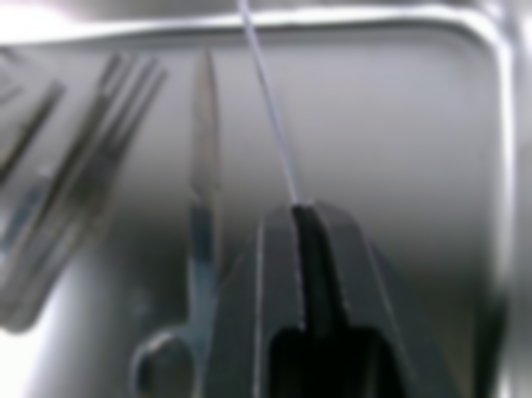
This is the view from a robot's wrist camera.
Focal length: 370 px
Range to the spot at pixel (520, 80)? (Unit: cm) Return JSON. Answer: {"value_cm": 11.9}
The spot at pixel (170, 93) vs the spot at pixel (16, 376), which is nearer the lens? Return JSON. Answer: {"value": "spot at pixel (16, 376)"}
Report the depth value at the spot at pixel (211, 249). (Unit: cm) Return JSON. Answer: {"value_cm": 12.0}
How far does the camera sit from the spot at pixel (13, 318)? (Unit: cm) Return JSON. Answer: {"value_cm": 13.3}
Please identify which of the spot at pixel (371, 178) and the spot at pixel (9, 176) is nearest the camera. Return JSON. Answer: {"value": "spot at pixel (371, 178)"}
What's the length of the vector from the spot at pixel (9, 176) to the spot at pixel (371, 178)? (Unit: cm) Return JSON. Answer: {"value_cm": 15.9}
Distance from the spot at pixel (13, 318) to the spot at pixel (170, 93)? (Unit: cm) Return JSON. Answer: {"value_cm": 10.6}
